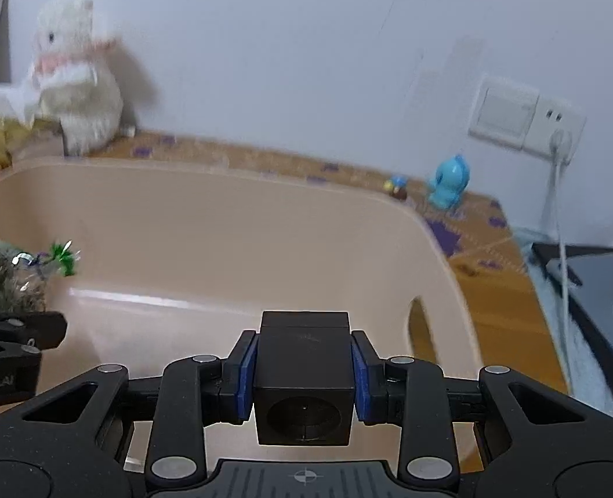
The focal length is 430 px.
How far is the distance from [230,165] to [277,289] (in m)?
0.293

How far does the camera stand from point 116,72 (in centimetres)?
59.4

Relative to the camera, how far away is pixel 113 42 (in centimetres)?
48.8

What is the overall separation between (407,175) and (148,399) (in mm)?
585

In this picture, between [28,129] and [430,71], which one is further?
[430,71]

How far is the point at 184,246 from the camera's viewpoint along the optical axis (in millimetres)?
312

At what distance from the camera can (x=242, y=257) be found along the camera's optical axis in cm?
31.6

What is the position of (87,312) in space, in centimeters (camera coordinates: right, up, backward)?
(-17.5, -5.2, -31.3)

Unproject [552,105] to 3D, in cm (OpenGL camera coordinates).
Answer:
(35.1, 20.3, -52.0)

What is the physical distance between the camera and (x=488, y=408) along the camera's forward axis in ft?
0.266

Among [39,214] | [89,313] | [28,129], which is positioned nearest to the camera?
[39,214]

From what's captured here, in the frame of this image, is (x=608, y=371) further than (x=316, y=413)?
Yes

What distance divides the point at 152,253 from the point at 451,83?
448 millimetres

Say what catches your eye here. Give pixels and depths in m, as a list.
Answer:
- herb bag [0,282]: 0.164 m
- black cube [305,374]: 0.117 m

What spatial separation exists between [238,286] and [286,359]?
0.695 feet

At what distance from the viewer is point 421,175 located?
620 mm

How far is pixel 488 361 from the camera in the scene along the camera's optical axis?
1.104 feet

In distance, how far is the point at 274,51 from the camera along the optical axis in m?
0.550
